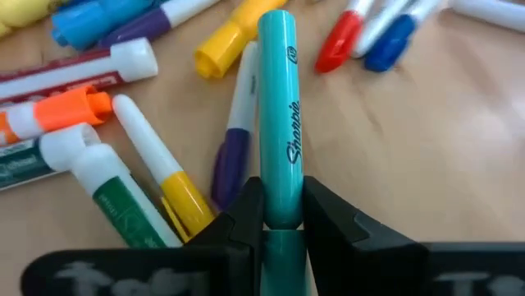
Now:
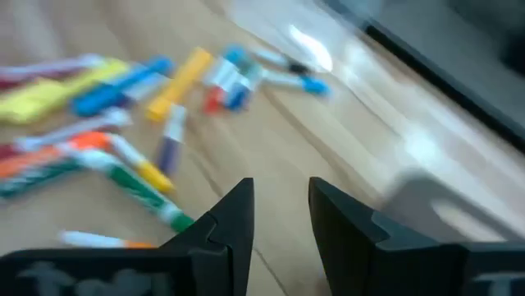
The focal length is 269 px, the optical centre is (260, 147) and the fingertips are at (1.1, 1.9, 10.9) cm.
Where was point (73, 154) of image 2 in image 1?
[39, 140]
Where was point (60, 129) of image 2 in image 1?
[17, 77]
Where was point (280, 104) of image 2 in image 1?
[471, 56]
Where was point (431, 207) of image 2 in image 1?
out of view
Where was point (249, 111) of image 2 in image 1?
[405, 69]
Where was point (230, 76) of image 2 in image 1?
out of view
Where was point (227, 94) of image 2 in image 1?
[365, 28]
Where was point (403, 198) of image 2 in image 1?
out of view
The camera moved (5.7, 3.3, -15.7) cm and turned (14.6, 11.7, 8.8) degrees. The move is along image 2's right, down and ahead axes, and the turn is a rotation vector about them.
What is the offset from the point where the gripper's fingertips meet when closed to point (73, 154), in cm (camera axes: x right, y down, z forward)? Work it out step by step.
Same point in image 1: (39, 140)
Lens distortion: small
With the camera's turn undone = (39, 140) rotated by (-14.6, -11.7, -8.8) degrees = (-81, 266)
Parallax in x = -81 - 73 = -154 px
Pixels from centre = -81 - 260 = -341 px
Depth = (focal length * move right - pixels from centre * move ahead) / parallax = (269 * 5.7 - (-341) * (-15.7)) / (-154) = (1533.3 - 5353.7) / (-154) = -3820.4 / (-154) = 24.8 cm
Right of the camera ~ -17.5 cm
Down from the camera ~ 0.7 cm
Offset = (right, down, depth) - fingertips = (-17.5, 0.7, 24.8) - (1.1, 1.9, 10.9) = (-18.6, -1.2, 13.9) cm
Between the fingers? no
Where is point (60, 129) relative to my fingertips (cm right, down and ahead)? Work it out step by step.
Same point in image 1: (17, 77)
Lens distortion: small
With the camera's turn undone = (17, 77) rotated by (-14.6, -11.7, -8.8) degrees = (-105, 190)
Parallax in x = -105 - 60 = -165 px
Pixels from centre = -105 - 260 = -365 px
Depth = (focal length * move right - pixels from centre * move ahead) / parallax = (269 * 5.7 - (-365) * (-15.7)) / (-165) = (1533.3 - 5730.5) / (-165) = -4197.2 / (-165) = 25.4 cm
Right of the camera ~ -19.1 cm
Down from the camera ~ -1.7 cm
Offset = (right, down, depth) - fingertips = (-19.1, -1.7, 25.4) - (1.1, 1.9, 10.9) = (-20.2, -3.6, 14.5) cm
Between the fingers? no
